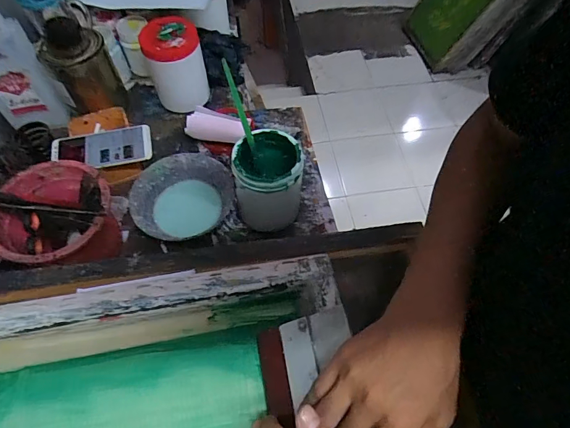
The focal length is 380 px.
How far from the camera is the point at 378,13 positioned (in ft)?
6.91

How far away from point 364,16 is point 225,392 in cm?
215.8

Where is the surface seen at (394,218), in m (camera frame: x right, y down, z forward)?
(0.447, 0.016, 1.563)

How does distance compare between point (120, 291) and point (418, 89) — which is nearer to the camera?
point (120, 291)

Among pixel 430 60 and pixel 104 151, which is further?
pixel 430 60

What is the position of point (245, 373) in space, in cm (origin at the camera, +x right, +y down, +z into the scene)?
(-3.9, 15.7, 37.8)

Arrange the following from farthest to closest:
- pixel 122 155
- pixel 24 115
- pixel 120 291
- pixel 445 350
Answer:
1. pixel 24 115
2. pixel 122 155
3. pixel 120 291
4. pixel 445 350

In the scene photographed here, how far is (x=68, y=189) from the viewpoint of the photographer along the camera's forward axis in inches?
22.21

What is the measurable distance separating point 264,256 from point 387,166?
1544 mm

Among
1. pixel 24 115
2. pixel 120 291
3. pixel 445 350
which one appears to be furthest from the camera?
pixel 24 115

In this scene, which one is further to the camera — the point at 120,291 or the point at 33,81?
the point at 33,81

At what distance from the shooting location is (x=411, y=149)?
187.0 cm

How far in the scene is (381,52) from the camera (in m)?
2.00

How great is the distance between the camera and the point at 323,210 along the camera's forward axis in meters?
0.65

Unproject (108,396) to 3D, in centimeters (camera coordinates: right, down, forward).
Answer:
(-16.4, 17.0, 35.8)

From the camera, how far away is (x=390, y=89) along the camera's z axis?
6.273 ft

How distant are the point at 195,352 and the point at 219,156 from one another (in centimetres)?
41.2

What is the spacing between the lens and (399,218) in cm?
156.0

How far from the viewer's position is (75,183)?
0.56 metres

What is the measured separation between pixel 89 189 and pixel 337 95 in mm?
1550

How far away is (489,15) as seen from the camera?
1734 millimetres

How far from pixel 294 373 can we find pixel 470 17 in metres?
2.00

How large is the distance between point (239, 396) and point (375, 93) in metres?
1.78
